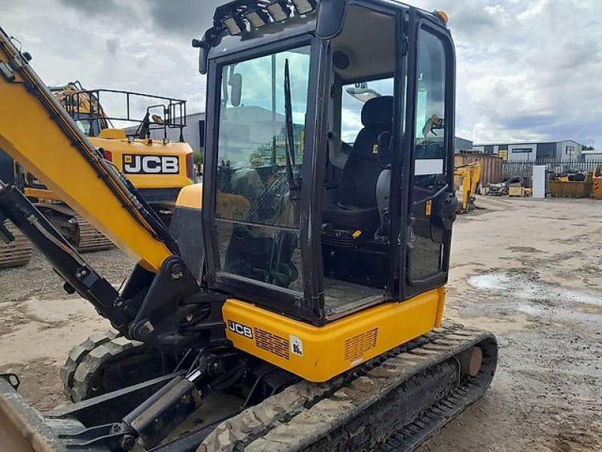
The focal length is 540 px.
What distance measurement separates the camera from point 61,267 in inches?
107

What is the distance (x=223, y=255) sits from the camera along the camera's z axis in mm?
3092

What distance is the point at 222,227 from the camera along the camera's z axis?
306 cm

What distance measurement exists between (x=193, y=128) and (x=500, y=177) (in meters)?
19.0

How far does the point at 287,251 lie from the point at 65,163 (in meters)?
1.15

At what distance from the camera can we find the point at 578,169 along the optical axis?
35.4 m

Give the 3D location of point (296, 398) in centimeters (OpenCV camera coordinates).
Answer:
(-2, 84, 265)

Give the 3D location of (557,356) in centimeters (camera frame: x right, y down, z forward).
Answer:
(232, 118, 489)

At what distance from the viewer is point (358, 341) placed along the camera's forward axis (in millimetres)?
2799

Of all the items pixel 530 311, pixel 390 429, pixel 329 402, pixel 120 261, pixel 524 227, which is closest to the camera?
pixel 329 402

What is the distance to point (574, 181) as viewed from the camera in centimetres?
2430

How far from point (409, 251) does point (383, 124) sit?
937 mm

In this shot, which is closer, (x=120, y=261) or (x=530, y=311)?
(x=530, y=311)

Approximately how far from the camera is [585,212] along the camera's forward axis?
1786 centimetres

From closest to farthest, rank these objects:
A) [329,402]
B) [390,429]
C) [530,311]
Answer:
[329,402] → [390,429] → [530,311]

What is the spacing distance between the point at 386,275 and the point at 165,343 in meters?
1.30

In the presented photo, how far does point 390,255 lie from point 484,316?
11.6 ft

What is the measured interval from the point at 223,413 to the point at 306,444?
4.83 feet

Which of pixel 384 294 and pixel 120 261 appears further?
pixel 120 261

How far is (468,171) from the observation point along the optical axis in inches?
669

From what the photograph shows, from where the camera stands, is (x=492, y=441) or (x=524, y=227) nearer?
(x=492, y=441)

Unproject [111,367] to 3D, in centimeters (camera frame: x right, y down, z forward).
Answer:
(-122, 91, 349)

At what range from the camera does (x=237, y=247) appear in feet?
9.95
